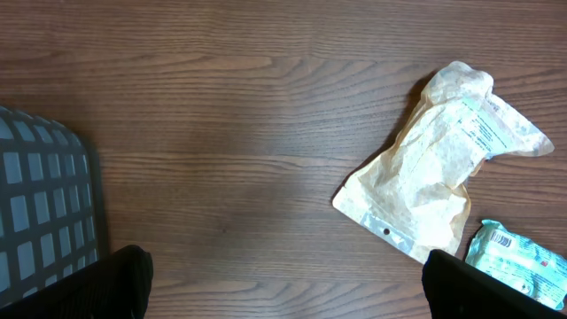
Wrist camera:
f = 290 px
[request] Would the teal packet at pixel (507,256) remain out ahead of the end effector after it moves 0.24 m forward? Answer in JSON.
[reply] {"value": false}
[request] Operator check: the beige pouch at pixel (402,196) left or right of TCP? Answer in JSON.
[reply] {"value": "right"}
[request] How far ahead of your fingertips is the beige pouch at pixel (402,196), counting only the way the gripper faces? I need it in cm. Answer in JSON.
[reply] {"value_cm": 20.9}
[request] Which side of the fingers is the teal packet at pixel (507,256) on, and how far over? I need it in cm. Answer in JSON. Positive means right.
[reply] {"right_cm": 27.2}
